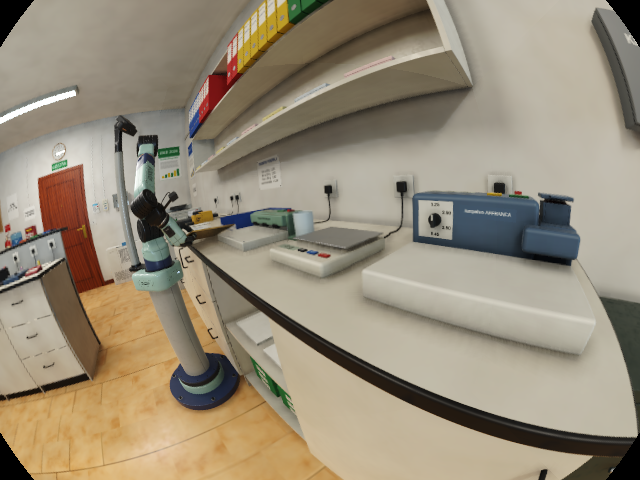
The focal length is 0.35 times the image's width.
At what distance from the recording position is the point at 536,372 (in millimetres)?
123

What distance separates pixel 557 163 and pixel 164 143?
4.703 metres

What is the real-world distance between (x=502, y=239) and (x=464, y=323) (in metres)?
0.193

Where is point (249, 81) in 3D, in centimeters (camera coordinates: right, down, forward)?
(-40.4, -90.8, 102.3)

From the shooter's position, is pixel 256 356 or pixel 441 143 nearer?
pixel 441 143

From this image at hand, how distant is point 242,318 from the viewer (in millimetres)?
1024

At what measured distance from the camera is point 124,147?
2.614 metres

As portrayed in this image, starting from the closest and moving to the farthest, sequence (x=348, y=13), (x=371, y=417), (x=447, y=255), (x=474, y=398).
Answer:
(x=474, y=398), (x=371, y=417), (x=447, y=255), (x=348, y=13)

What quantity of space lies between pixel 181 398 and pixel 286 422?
65.0 cm

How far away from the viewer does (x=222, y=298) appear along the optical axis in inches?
37.61

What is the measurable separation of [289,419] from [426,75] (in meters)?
1.377

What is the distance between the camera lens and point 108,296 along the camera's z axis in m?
2.226

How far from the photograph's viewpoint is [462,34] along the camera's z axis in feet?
1.344

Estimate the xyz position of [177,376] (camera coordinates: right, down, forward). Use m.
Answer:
(-0.913, 0.874, 1.051)

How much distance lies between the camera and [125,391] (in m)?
0.848

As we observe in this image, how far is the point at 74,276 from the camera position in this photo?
216.1 centimetres

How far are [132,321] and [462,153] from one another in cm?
291.5

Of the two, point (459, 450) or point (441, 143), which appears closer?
point (459, 450)

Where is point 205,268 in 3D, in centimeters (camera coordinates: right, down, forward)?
(-50.5, 12.6, 90.0)

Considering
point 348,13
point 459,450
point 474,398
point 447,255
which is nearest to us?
point 474,398

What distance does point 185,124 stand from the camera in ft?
10.694

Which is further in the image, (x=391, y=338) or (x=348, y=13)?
(x=348, y=13)

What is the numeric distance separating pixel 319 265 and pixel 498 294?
30.8 cm
